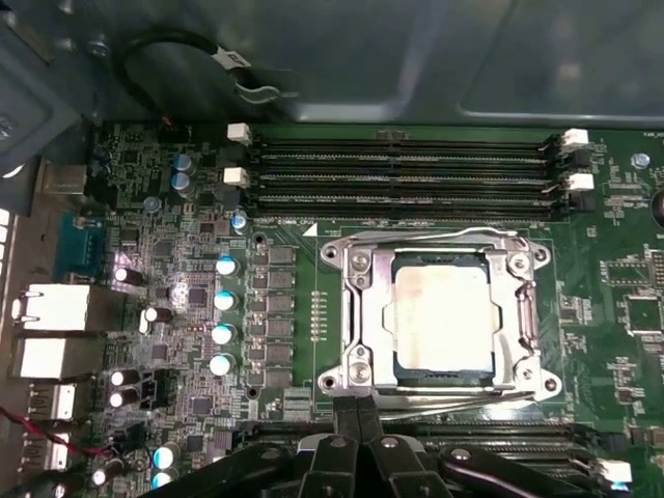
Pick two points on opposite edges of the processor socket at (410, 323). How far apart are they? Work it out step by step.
Real size ≈ 8.2 cm
Edge pixels: (342, 326), (536, 318)
Size in the image = sqrt((536 - 342)^2 + (326 - 318)^2) = 194 px
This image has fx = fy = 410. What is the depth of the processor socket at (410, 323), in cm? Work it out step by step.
Distance = focal length * real size / size in the image = 410 * 8.2 / 194 = 17.3 cm
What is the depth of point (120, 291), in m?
0.179
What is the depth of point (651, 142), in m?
0.196
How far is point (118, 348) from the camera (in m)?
0.175
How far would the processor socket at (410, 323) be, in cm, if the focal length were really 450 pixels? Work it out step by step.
Distance = focal length * real size / size in the image = 450 * 8.2 / 194 = 19.0 cm
